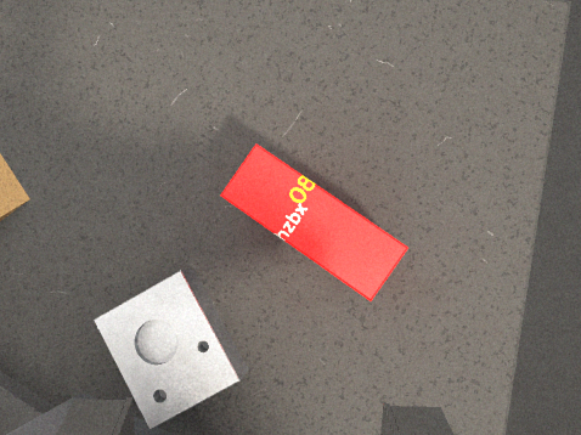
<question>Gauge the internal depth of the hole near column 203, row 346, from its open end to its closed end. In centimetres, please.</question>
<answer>1 centimetre.</answer>
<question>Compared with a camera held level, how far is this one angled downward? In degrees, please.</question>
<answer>84 degrees.</answer>
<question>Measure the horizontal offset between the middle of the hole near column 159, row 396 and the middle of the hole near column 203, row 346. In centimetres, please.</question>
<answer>3 centimetres.</answer>
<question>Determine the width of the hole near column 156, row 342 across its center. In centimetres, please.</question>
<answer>2 centimetres.</answer>
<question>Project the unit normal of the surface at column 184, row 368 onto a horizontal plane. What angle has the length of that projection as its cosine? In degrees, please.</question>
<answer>90 degrees.</answer>
